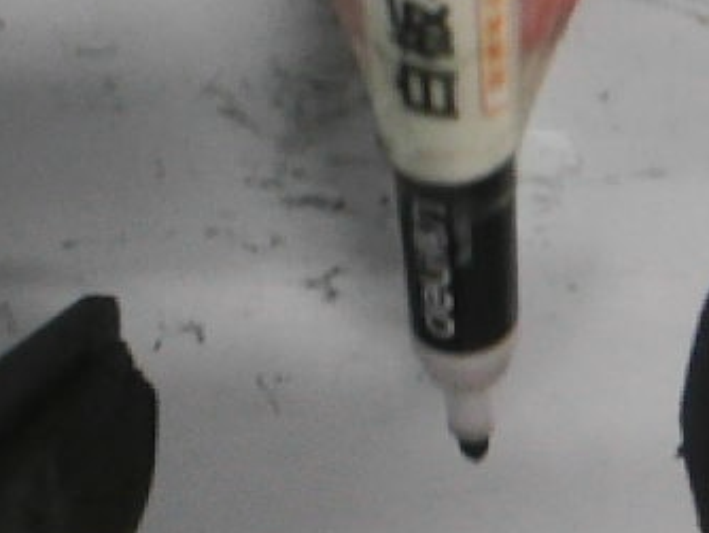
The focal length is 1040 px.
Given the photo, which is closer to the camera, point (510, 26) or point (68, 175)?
point (510, 26)

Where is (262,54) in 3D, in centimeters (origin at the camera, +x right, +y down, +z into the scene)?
(-1.2, -2.7, 13.4)

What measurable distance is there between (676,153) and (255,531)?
11.4 cm

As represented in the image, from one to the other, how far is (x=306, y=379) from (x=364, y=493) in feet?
0.111

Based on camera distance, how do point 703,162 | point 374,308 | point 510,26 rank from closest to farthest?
1. point 510,26
2. point 703,162
3. point 374,308

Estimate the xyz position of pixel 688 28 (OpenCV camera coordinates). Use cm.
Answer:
(4.2, -3.0, 12.7)

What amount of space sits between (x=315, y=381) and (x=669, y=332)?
2.33 inches

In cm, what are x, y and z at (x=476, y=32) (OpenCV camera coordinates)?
(1.2, -2.3, 10.0)

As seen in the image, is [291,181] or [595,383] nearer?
[291,181]

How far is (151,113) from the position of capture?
5.56 inches

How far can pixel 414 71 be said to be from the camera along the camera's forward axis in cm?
10.3

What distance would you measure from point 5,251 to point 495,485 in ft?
0.319

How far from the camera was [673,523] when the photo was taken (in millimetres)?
207

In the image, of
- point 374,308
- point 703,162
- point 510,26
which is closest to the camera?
point 510,26

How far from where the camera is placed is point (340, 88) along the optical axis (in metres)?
0.137

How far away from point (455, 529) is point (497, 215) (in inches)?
4.27

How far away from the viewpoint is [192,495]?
0.664ft

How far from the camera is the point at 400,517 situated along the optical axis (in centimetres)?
20.7

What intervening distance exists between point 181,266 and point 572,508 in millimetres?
92

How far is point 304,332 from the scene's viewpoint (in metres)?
0.171

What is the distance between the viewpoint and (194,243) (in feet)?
0.518

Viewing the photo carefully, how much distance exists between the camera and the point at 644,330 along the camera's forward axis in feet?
0.550
